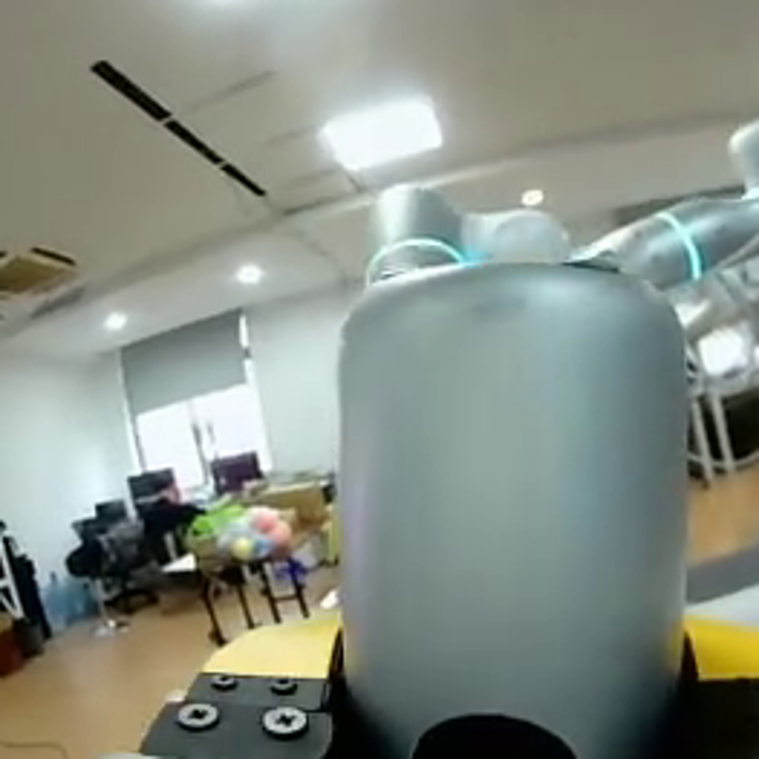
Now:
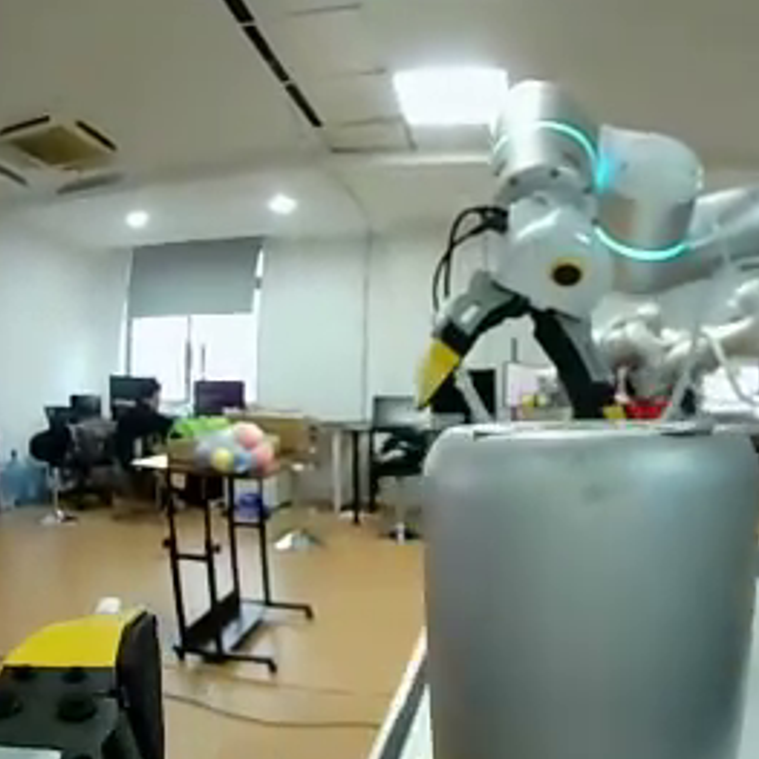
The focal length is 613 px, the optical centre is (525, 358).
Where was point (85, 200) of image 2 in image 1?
[59, 317]
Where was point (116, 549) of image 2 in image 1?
[171, 646]
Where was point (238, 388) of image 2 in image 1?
[252, 459]
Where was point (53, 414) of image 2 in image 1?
[81, 528]
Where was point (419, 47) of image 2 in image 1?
[339, 98]
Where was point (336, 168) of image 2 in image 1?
[293, 228]
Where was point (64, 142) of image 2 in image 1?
[25, 270]
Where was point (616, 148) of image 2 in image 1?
[481, 238]
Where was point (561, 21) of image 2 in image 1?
[467, 40]
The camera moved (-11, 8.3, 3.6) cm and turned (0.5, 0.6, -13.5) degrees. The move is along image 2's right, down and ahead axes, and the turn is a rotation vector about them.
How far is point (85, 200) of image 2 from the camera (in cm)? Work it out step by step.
Match in image 1: (59, 317)
Lens distortion: too large to triangulate
Depth by eye: about 374.5 cm
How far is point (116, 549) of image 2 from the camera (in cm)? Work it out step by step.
Match in image 1: (171, 646)
Lens distortion: too large to triangulate
Depth by eye: about 304.8 cm
